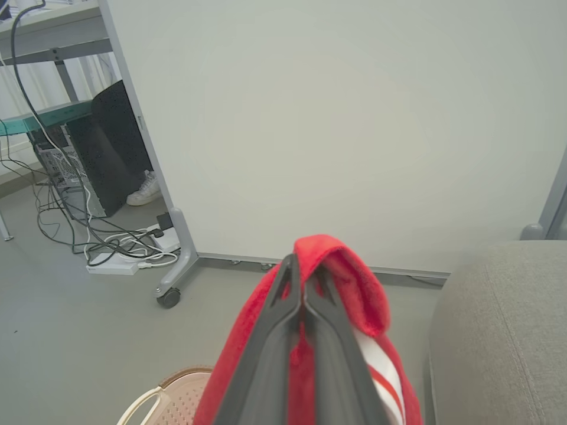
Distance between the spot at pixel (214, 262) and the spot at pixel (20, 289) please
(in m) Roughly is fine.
A straight line from the spot at pixel (214, 262) to the spot at pixel (20, 289) would be 0.70 m long.

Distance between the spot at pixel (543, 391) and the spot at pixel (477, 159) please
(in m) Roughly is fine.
A straight line from the spot at pixel (543, 391) to the spot at pixel (477, 159) would be 0.51 m long.

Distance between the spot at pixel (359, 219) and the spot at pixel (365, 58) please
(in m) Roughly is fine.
A straight line from the spot at pixel (359, 219) to the spot at pixel (365, 58) would be 0.37 m long.

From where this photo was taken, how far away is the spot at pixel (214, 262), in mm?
The spot at pixel (214, 262) sits 1056 mm from the camera.

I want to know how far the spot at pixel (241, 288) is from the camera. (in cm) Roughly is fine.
The spot at pixel (241, 288) sits 91 cm from the camera.

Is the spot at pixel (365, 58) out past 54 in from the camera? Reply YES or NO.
NO.

